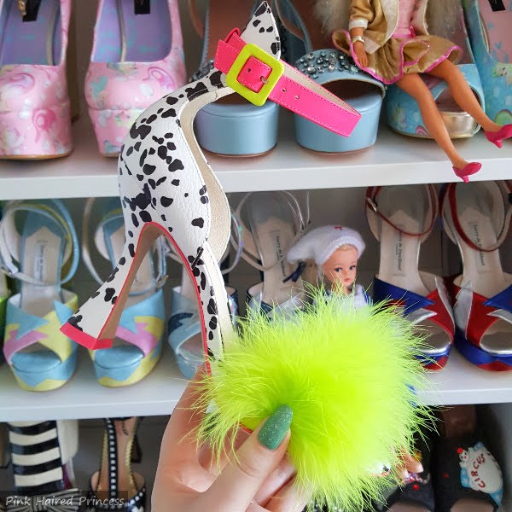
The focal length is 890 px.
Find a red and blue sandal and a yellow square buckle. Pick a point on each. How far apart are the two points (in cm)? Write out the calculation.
Red and blue sandal: at (401, 264), depth ≈ 94.4 cm
Yellow square buckle: at (268, 82), depth ≈ 60.6 cm
Offset across the image ≈ 19.3 cm
Depth offset = 94.4 - 60.6 = 33.8 cm
Straight-line distance = √(offset across the image² + depth offset²) = √(19.3² + 33.8²) = 38.9 cm
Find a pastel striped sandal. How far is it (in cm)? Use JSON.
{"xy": [140, 302], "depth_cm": 88.4}
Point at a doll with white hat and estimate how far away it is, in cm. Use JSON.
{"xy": [334, 259], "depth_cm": 86.3}
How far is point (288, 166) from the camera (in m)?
0.781
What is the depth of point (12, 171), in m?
0.791
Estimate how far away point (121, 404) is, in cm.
85.8
